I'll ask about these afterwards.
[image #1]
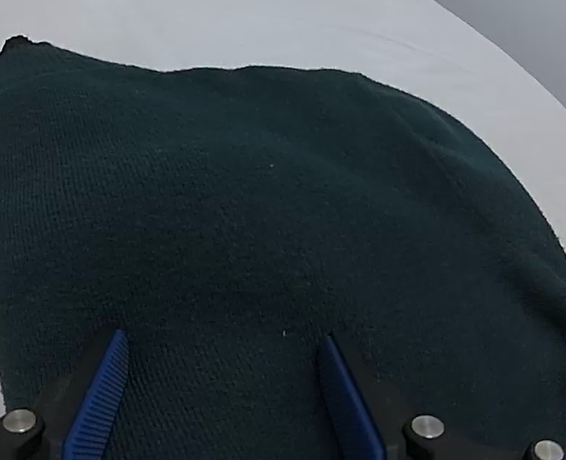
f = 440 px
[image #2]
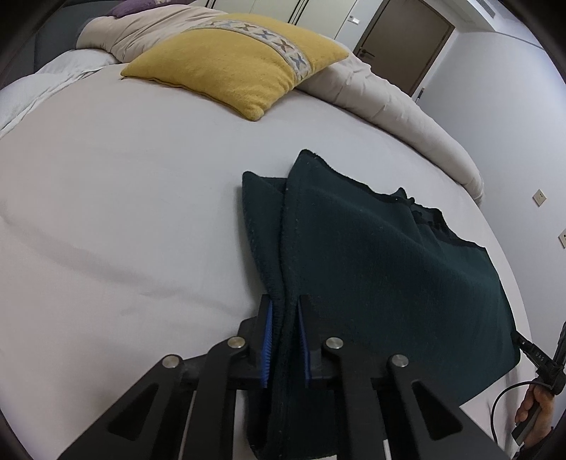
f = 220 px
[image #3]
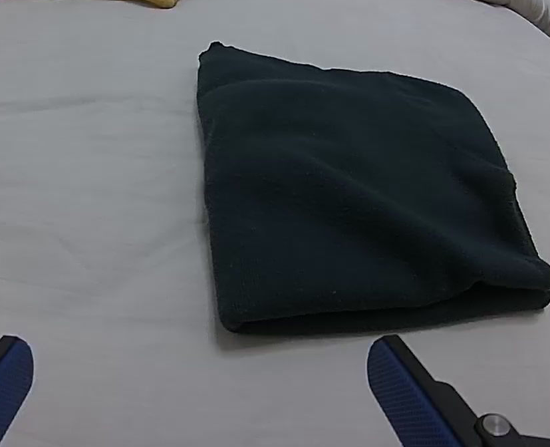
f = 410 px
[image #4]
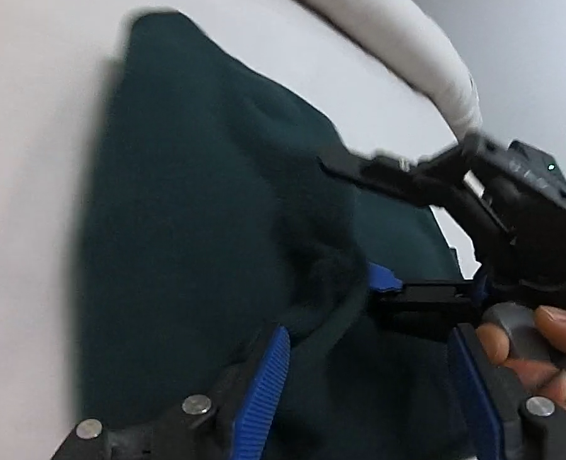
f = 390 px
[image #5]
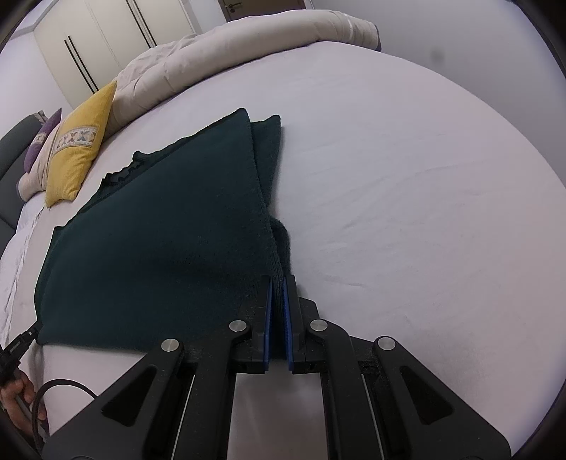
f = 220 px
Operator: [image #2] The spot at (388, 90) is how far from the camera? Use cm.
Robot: 48.1 centimetres
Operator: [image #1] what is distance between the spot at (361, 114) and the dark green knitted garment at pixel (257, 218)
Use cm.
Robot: 10.0 centimetres
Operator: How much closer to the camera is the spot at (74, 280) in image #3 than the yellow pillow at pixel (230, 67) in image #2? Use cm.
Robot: 4.8 centimetres
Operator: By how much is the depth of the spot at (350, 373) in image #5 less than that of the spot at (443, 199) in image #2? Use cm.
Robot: 35.5 centimetres
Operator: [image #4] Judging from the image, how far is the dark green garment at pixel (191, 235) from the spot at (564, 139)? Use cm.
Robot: 143.0 centimetres
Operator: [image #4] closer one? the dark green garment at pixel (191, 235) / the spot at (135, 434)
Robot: the spot at (135, 434)
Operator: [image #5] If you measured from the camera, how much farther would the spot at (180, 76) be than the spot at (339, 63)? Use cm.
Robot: 19.8 centimetres
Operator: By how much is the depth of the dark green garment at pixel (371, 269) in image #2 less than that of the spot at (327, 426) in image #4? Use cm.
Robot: 3.2 centimetres
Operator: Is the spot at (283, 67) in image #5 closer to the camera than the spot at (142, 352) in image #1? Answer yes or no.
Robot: no
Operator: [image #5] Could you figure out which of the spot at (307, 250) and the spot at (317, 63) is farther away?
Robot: the spot at (317, 63)
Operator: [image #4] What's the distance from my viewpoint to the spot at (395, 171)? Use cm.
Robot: 17.7 centimetres
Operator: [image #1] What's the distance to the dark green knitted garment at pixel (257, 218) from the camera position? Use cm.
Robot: 14.7 centimetres
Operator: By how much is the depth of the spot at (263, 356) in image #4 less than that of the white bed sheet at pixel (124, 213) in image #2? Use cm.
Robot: 2.6 centimetres
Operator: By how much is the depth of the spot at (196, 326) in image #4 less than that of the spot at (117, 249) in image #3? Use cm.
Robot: 6.7 centimetres
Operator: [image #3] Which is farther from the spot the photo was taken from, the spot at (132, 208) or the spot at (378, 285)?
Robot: the spot at (132, 208)
